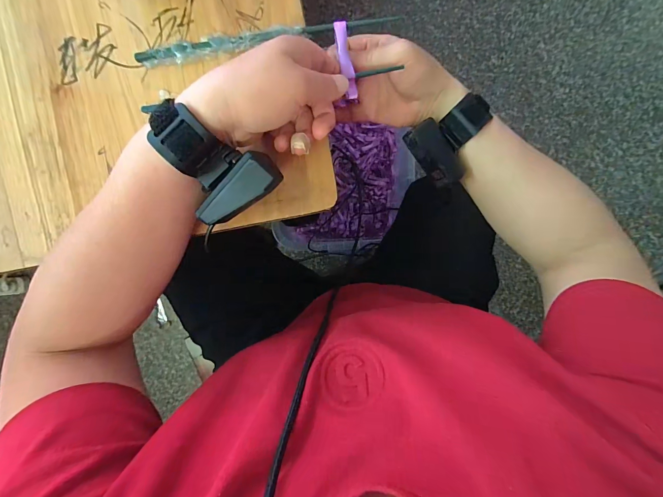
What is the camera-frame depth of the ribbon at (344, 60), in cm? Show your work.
Edge pixels: (338, 21), (352, 100)
Physical size parallel to the image plane ≈ 7.3 cm
Size in pixels = sqrt((352 - 338)^2 + (100 - 21)^2) = 80 px
Focal length ≈ 310 px
Distance from the camera = focal length * physical size / size in pixels = 310 * 7.3 / 80 = 28.3 cm
